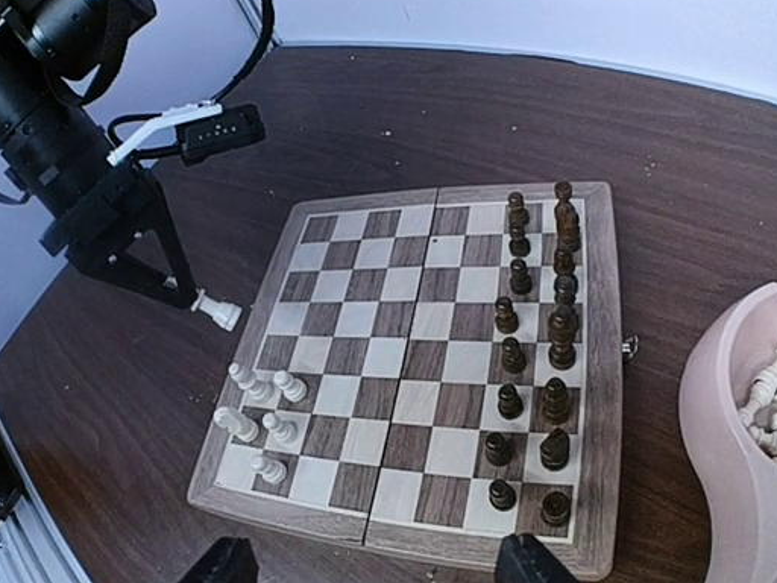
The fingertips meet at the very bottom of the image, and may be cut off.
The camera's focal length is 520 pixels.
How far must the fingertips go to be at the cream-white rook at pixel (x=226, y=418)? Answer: The gap between the jaw tips and the cream-white rook at pixel (x=226, y=418) is about 10.2 inches.
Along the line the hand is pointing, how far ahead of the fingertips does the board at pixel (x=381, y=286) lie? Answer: Moving straight along its axis, the tool tip reaches the level of the board after 11.7 inches.
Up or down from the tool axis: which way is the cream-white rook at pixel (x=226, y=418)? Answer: To aim directly at the cream-white rook at pixel (x=226, y=418), the end effector must shift, in its own frame, down.
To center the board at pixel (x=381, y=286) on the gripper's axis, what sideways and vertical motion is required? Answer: The in-plane displacement from the gripper axis to the board at pixel (x=381, y=286) amounts to 0.3 inches to the right and 2.7 inches down.
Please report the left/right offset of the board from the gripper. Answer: The horizontal offset in the image from the tool tip to the board is 0.3 inches to the right.
